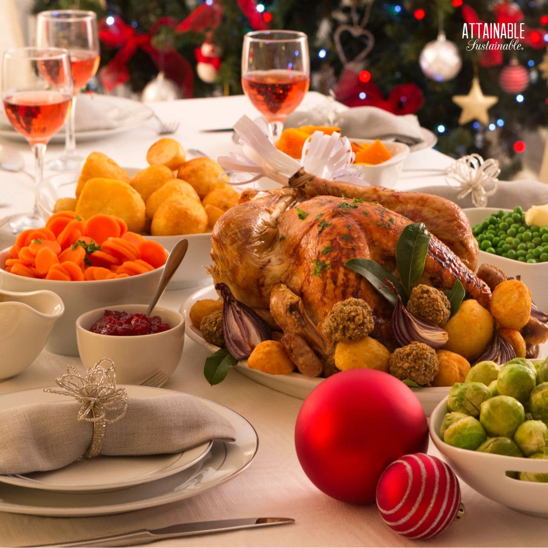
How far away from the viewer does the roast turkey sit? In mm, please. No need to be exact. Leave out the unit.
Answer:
1133
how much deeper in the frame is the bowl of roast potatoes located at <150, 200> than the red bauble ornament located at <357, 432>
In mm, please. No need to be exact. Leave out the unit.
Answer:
447
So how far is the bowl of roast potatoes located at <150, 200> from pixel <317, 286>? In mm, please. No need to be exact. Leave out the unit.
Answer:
358
